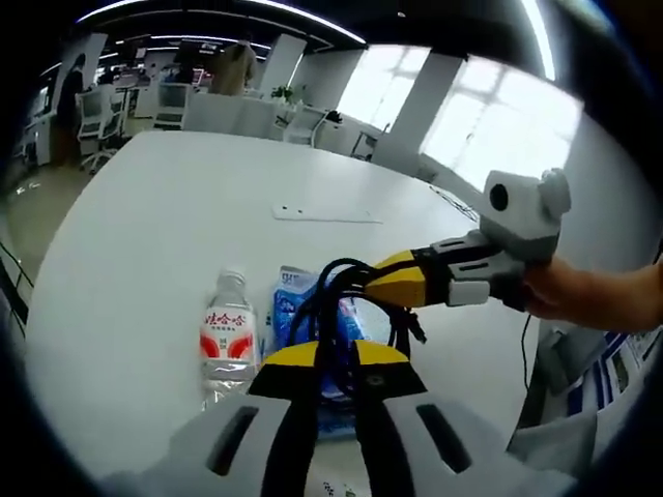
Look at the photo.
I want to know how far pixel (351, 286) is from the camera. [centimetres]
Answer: Looking through the camera, pixel (351, 286) is about 16.5cm away.
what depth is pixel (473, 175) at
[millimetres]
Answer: The depth of pixel (473, 175) is 2129mm.
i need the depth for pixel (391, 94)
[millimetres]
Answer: In camera coordinates, pixel (391, 94) has a depth of 2952mm.
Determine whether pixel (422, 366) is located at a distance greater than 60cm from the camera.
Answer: No
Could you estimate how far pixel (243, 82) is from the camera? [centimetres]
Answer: The z-distance from the camera to pixel (243, 82) is 177.5cm.
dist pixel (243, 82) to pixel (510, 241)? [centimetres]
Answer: A straight line from pixel (243, 82) to pixel (510, 241) would be 273.9cm long.
